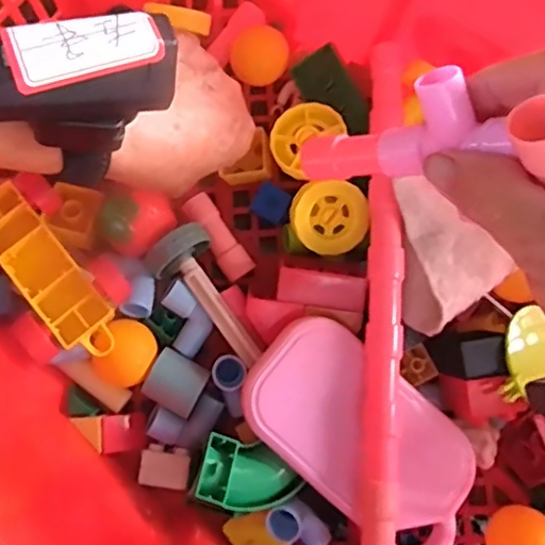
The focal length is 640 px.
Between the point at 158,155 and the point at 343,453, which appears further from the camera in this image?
the point at 343,453

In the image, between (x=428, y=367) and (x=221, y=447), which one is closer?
(x=221, y=447)

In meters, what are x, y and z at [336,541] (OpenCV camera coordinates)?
(0.034, 0.147, 0.375)

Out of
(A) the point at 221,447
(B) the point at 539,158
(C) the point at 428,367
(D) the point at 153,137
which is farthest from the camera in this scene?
(C) the point at 428,367

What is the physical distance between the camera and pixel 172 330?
37.6 centimetres

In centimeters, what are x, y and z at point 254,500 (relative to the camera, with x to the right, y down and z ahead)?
(-1.0, 11.6, 34.0)

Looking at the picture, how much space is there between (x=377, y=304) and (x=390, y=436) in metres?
0.066

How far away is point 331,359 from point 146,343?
10.2 cm

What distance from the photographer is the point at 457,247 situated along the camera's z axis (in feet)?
1.156

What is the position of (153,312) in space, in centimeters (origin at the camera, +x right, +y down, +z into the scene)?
(-7.0, 2.3, 37.1)

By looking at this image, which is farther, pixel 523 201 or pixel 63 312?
pixel 63 312

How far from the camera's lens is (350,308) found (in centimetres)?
36.0

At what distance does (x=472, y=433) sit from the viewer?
1.222 ft

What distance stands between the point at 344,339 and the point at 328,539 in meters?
0.109

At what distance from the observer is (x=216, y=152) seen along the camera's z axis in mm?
316

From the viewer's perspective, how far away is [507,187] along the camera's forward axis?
20.7 cm

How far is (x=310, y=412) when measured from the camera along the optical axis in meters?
0.346

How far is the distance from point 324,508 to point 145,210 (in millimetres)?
191

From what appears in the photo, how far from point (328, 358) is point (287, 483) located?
0.069m

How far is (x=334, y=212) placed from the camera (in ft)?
1.223

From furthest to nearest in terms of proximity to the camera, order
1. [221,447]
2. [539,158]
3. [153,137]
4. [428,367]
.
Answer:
[428,367], [221,447], [153,137], [539,158]

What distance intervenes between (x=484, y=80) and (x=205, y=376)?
21.5cm

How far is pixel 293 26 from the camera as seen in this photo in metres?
0.421
